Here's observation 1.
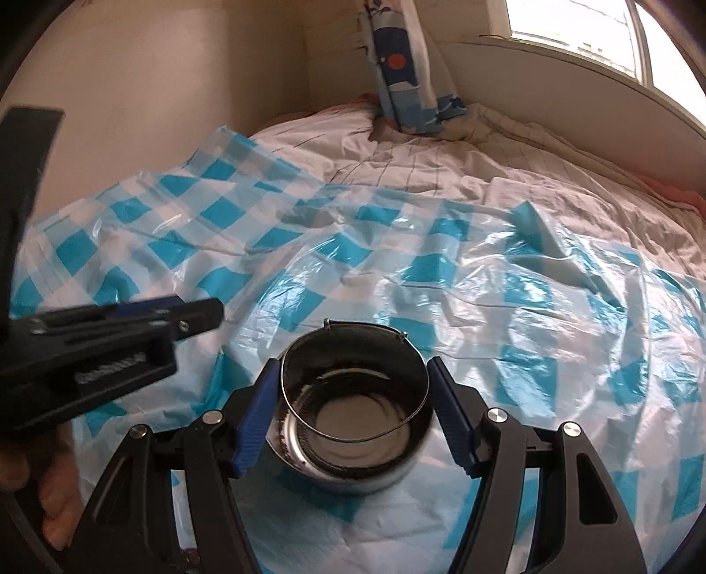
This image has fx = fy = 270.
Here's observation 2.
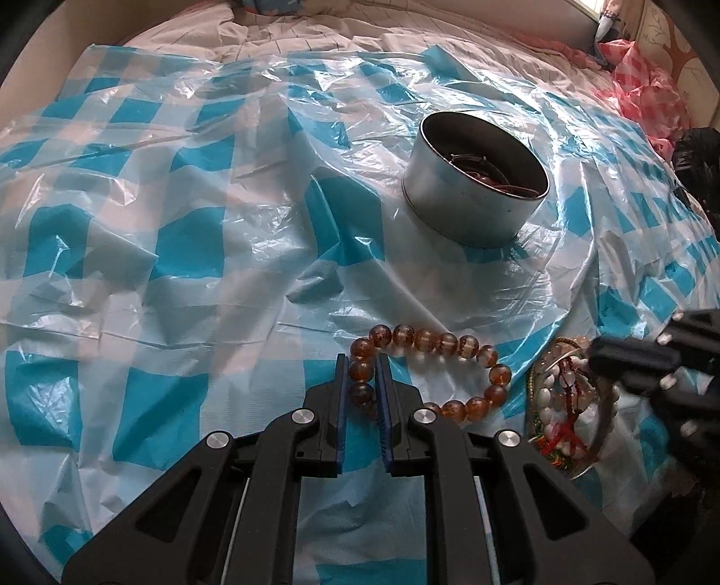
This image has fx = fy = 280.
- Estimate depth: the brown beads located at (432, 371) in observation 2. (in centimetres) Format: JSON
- {"value_cm": 13}
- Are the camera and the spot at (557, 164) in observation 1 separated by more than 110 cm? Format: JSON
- {"value": false}
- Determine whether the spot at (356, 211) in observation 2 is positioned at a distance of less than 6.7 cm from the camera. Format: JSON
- {"value": false}
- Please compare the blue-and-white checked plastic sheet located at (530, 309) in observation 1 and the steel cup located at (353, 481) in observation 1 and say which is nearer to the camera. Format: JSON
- {"value": "steel cup"}
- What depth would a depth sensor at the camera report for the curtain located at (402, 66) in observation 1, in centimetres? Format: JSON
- {"value_cm": 57}
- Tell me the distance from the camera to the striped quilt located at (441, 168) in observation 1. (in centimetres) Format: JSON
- {"value_cm": 53}
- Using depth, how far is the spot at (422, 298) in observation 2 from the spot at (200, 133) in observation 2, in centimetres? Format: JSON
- {"value_cm": 27}
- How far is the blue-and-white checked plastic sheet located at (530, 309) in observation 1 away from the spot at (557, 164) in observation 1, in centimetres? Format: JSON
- {"value_cm": 58}
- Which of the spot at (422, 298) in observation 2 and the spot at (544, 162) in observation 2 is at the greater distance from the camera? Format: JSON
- {"value": "spot at (544, 162) in observation 2"}
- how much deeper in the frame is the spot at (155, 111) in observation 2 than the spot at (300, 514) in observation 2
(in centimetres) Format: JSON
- {"value_cm": 12}
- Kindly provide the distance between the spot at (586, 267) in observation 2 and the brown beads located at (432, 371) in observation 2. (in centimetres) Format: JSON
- {"value_cm": 14}
